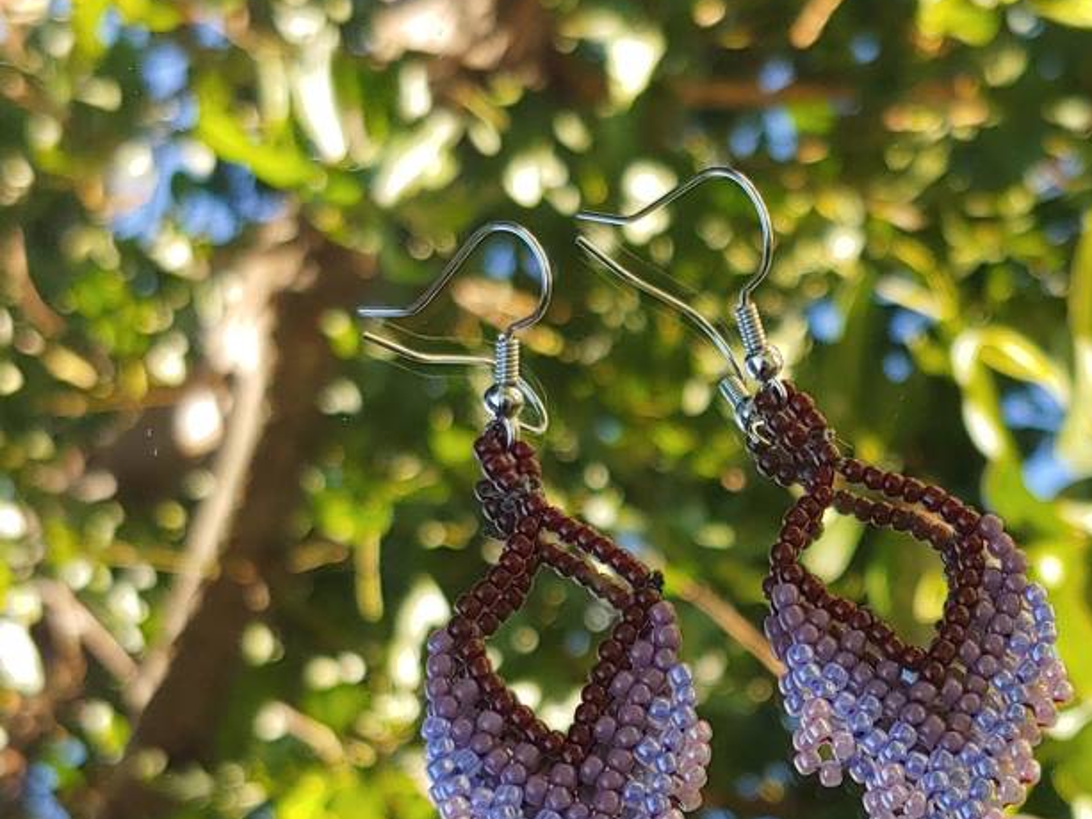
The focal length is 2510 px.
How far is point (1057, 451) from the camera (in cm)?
24.4
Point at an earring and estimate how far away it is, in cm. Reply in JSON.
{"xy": [620, 714], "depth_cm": 19.0}
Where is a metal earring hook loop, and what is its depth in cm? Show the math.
Position in the image: (741, 307)
Edges: (656, 200), (777, 389)
Apparent size = √((777 − 656)² + (389 − 200)²) = 224 px
Physical size ≈ 1.9 cm
Distance = focal length × physical size / apparent size = 2510 × 1.9 / 224 = 21.3 cm
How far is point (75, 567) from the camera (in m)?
0.276
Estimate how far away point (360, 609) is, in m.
0.266
